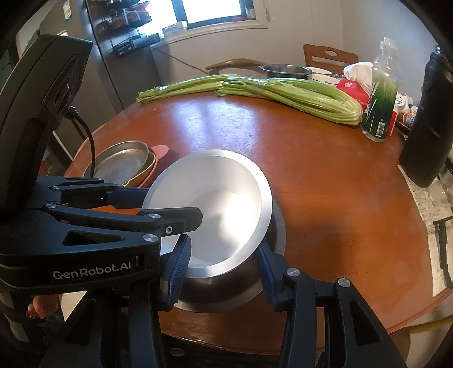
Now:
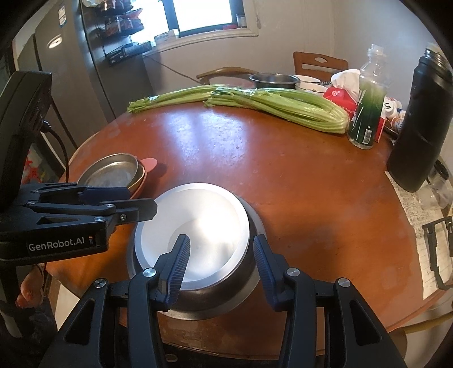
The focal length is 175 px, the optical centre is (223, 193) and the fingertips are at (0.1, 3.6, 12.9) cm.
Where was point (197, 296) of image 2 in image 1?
[208, 286]
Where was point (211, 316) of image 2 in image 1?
[223, 309]
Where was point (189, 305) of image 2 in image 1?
[199, 296]
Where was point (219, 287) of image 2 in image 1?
[233, 275]
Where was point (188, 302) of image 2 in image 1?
[199, 292]
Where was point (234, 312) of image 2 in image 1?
[249, 304]
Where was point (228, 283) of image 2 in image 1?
[243, 272]
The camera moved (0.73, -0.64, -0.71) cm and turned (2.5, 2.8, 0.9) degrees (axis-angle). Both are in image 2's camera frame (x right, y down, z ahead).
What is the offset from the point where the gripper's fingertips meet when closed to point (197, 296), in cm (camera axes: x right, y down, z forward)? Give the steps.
Match in image 1: (208, 286)
Lens distortion: too large to triangulate
Depth ≈ 12.6 cm
Right of the camera ≈ -2.2 cm
Down from the camera ≈ 8.6 cm
Offset = (right, down, depth) - fingertips = (-2.2, 8.6, 12.6) - (0.1, 3.6, 12.9) = (-2.3, 5.0, -0.3) cm
Between the fingers? no
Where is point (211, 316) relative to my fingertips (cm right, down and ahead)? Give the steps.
Match in image 1: (223, 309)
Lens distortion: too large to triangulate
Depth ≈ 11.6 cm
Right of the camera ≈ -1.0 cm
Down from the camera ≈ 10.0 cm
Offset = (right, down, depth) - fingertips = (-1.0, 10.0, 11.6) - (0.1, 3.6, 12.9) = (-1.1, 6.4, -1.3) cm
Between the fingers? no
